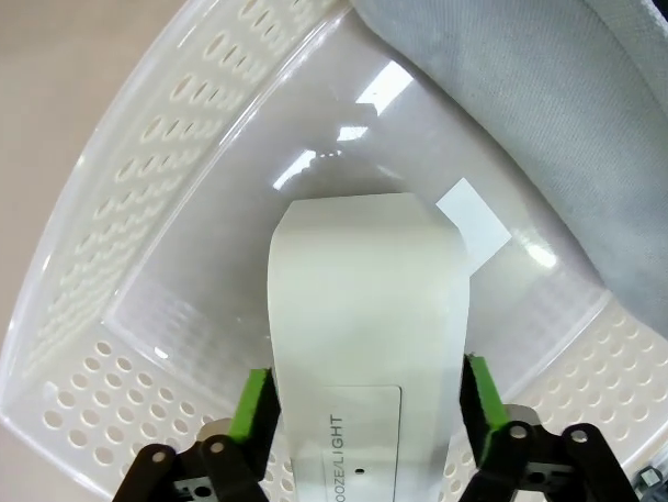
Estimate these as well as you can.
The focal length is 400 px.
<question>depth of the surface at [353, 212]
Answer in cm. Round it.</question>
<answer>About 11cm</answer>
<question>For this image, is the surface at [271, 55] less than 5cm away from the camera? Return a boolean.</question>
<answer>False</answer>
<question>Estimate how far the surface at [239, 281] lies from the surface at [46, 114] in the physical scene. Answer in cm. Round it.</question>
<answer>About 12cm</answer>
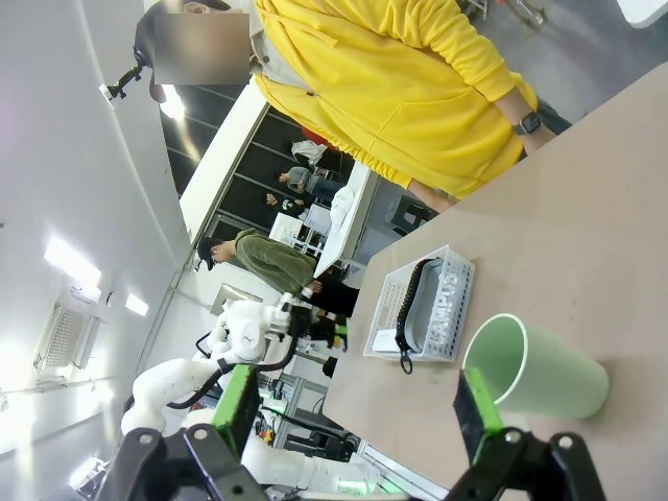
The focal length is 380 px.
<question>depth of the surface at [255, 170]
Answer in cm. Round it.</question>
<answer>About 596cm</answer>
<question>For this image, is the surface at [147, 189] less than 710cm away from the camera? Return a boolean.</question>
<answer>True</answer>
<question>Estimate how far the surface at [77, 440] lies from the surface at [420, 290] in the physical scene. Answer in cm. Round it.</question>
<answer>About 420cm</answer>
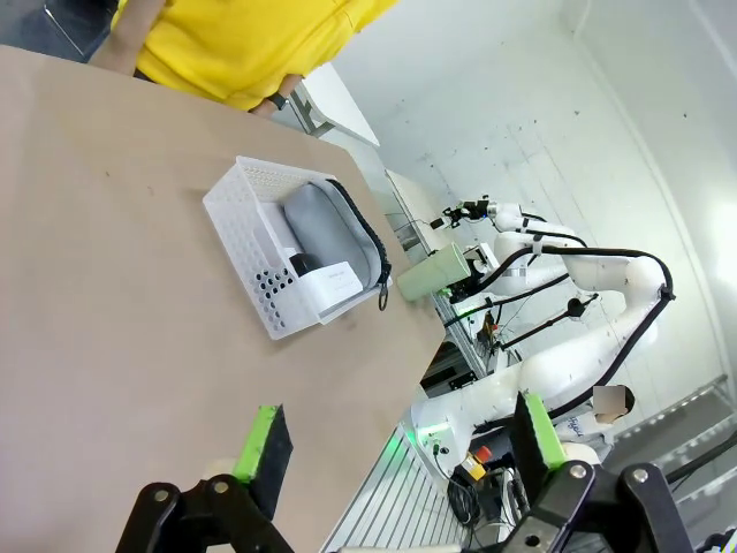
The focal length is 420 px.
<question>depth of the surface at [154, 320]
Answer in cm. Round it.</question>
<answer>About 34cm</answer>
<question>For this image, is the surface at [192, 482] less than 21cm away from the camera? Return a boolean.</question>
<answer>False</answer>
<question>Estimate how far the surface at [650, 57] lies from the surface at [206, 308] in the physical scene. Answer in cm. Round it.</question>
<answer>About 290cm</answer>
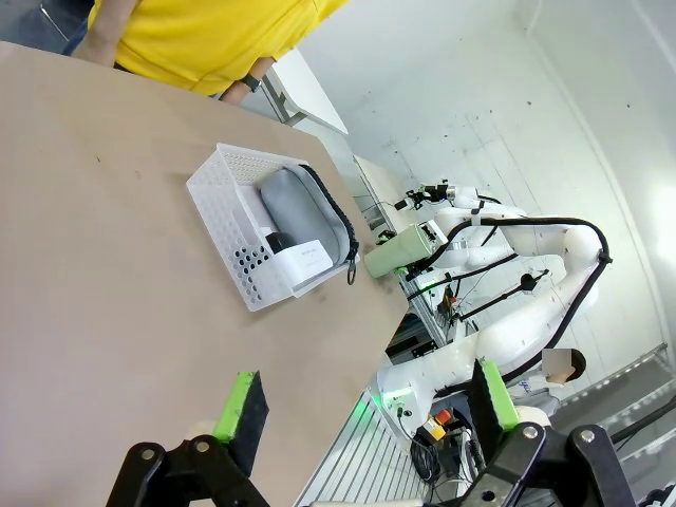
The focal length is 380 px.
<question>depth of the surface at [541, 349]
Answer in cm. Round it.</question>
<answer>About 87cm</answer>
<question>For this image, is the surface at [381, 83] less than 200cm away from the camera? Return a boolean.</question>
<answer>False</answer>
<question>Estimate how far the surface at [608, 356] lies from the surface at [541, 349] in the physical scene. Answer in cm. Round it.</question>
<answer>About 309cm</answer>
